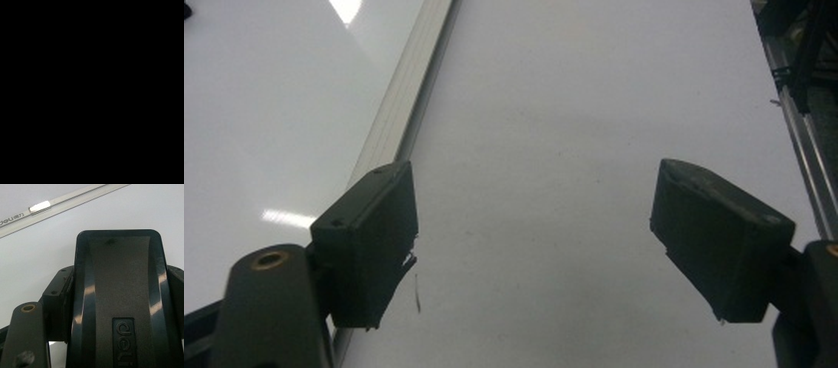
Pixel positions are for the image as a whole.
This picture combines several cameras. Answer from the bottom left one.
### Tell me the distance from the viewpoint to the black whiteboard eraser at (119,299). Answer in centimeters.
7.5 cm.

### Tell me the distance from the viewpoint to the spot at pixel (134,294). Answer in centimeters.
7.5 cm.

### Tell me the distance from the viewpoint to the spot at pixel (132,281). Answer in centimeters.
7.8 cm.

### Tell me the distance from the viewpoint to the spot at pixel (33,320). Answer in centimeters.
6.0 cm.

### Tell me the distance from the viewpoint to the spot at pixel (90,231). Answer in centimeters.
9.4 cm.

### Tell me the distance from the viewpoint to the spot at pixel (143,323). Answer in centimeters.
6.9 cm.

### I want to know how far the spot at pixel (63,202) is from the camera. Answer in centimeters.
15.3 cm.

